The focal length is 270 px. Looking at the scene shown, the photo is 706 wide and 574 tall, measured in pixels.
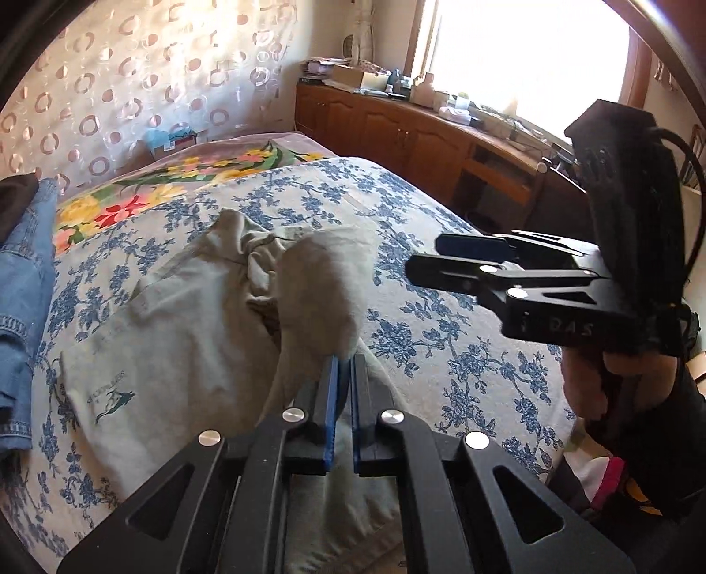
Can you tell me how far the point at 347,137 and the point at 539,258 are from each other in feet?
5.550

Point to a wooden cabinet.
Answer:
[419, 132]

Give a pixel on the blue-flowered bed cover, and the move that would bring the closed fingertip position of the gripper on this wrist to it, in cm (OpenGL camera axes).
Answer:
(441,353), offset (7.1, -0.8, -6.6)

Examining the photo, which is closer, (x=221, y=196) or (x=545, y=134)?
(x=221, y=196)

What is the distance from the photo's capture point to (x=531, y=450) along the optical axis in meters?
0.147

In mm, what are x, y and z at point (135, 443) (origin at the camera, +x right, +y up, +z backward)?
(-127, -88, -110)

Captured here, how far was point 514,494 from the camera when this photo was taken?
48 millimetres

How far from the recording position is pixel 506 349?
207 millimetres

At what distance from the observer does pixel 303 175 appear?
1.165 feet

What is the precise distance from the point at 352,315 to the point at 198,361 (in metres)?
0.107

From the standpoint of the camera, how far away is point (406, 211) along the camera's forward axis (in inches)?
12.90

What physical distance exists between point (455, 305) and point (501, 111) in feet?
5.110

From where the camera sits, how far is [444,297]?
236 mm

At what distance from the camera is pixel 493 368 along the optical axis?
0.193m

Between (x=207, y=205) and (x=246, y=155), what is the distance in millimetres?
940

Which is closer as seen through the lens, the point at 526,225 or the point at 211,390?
the point at 211,390

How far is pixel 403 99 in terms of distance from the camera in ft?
4.411

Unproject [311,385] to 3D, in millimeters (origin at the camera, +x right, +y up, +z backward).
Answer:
(-13, -33, -98)

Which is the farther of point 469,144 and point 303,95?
point 303,95
